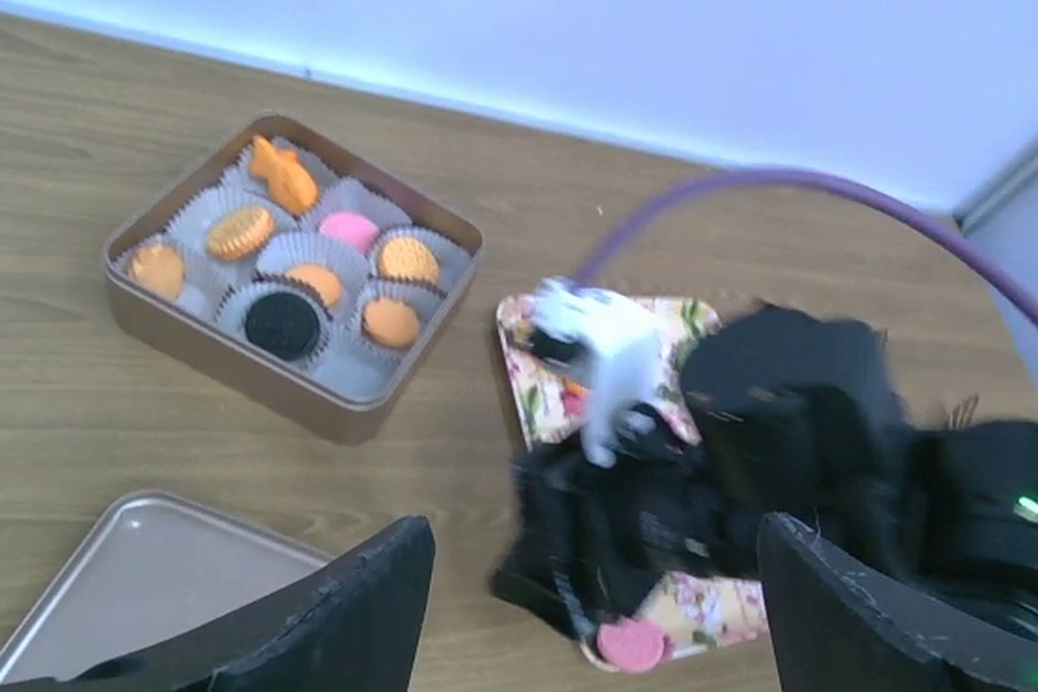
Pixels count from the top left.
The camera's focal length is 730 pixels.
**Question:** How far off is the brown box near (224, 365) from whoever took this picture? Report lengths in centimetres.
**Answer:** 45.0

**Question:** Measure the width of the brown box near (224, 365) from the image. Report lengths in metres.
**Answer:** 0.201

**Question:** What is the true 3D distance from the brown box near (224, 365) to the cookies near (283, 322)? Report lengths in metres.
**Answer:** 0.047

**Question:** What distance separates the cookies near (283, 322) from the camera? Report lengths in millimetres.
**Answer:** 474

